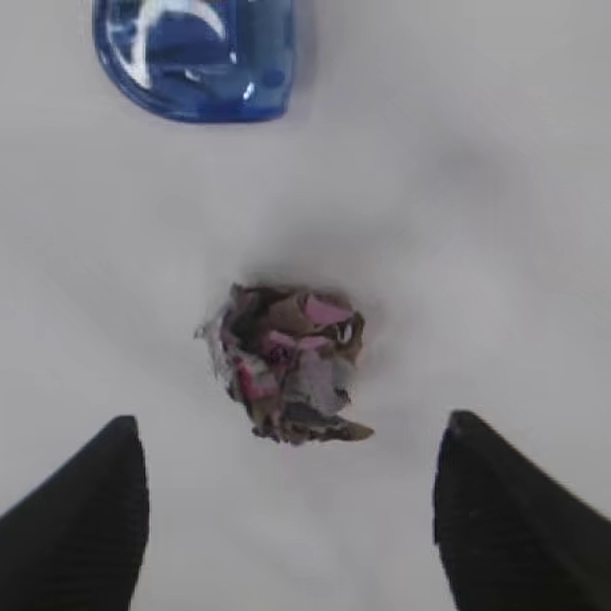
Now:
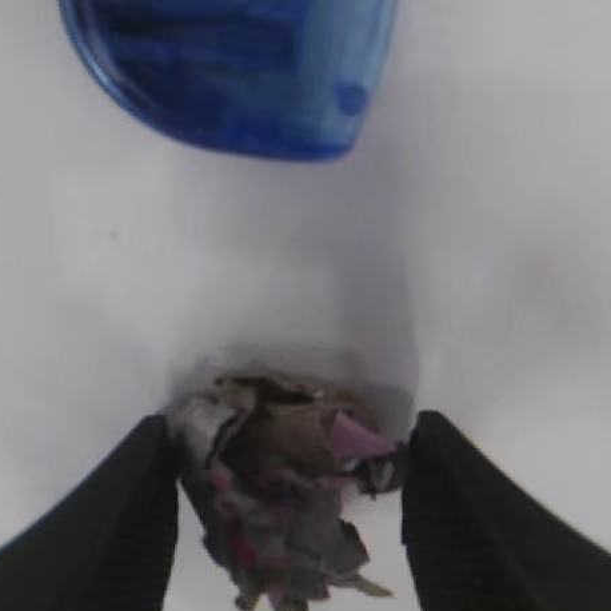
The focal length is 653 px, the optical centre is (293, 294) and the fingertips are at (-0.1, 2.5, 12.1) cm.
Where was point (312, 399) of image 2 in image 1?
[295, 293]
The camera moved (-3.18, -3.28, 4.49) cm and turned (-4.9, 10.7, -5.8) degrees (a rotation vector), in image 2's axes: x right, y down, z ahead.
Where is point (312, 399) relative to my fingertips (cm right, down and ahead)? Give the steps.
Same point in image 1: (295, 293)
Lens distortion: small
Corrected for the turn = (295, 293) rotated by (4.9, -10.7, 5.8) degrees = (175, 230)
Shift in y = 230 - 399 = -169 px
Pixels from centre = 230 - 294 = -64 px
Depth = (focal length × move down - pixels from centre × move ahead) / shift = (653 × (-3.28) - (-64) × 4.49) / (-169) = (-2141.84 - (-287.36)) / (-169) = -1854.48 / (-169) = 11.0 cm
Right of the camera = (x - centre x) × depth / focal length = (312 - 293) × 11.0 / 653 = 0.3 cm
Down from the camera = (y - centre y) × depth / focal length = (399 - 294) × 11.0 / 653 = 1.8 cm
From the fingertips = (right, down, depth) - fingertips = (0.3, 1.8, 11.0) - (-0.1, 2.5, 12.1) = (0.4, -0.7, -1.1) cm
If I closed now, would that point be between the fingertips? maybe
